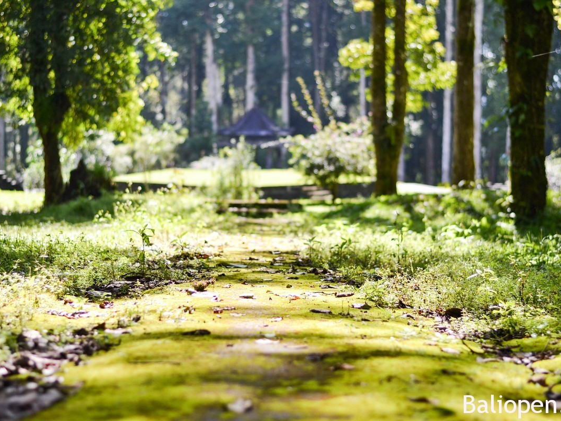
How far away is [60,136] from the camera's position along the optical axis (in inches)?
672

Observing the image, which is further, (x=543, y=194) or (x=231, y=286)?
(x=543, y=194)

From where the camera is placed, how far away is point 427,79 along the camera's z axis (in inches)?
737

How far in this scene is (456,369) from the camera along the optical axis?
3.00 m

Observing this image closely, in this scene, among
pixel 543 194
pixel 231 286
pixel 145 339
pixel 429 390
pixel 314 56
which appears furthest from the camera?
pixel 314 56

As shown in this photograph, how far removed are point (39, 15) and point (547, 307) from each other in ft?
39.1

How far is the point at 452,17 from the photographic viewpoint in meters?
36.7

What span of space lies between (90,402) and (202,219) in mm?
8677

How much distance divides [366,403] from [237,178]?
46.9 ft

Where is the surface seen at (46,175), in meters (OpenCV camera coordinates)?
(-5.70, -0.85, 14.50)

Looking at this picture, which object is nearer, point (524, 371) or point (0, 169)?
point (524, 371)

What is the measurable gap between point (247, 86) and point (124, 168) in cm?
1843

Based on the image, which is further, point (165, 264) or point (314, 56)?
point (314, 56)

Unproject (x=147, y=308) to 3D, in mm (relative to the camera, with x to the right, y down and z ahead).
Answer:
(-910, 670, 4075)

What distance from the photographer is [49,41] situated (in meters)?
13.1

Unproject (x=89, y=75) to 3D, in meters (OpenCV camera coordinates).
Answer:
(-4.30, -3.04, 13.41)

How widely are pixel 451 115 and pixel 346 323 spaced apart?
45.2 metres

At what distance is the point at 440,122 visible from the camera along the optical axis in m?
49.8

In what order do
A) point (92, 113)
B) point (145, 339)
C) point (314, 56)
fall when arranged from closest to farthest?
1. point (145, 339)
2. point (92, 113)
3. point (314, 56)

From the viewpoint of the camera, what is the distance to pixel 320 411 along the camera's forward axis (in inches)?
91.2

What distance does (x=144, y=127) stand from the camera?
23.6 m

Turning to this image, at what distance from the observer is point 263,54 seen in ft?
172

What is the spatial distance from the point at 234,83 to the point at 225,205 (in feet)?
157
